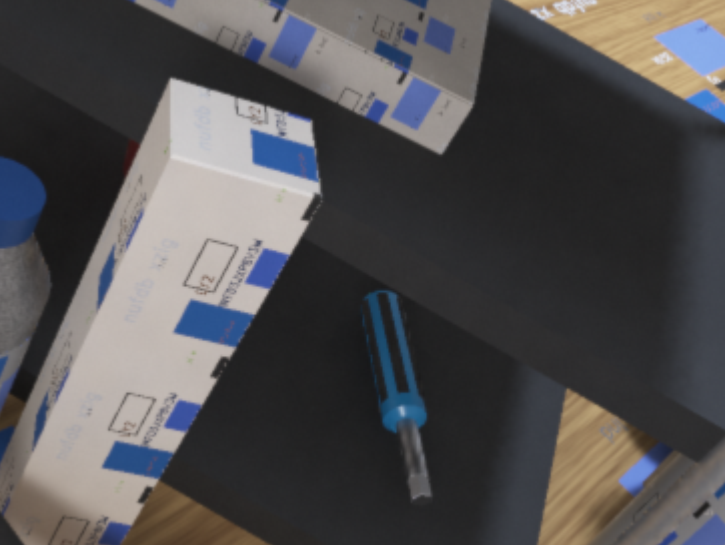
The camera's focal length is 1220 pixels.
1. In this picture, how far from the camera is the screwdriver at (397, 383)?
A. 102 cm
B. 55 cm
B. 55 cm
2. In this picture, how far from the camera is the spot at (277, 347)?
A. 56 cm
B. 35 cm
A. 56 cm
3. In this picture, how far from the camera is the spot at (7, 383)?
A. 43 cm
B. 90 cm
A. 43 cm
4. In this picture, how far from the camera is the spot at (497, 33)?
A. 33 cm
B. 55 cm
B. 55 cm
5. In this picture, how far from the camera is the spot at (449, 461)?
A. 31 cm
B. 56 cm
B. 56 cm
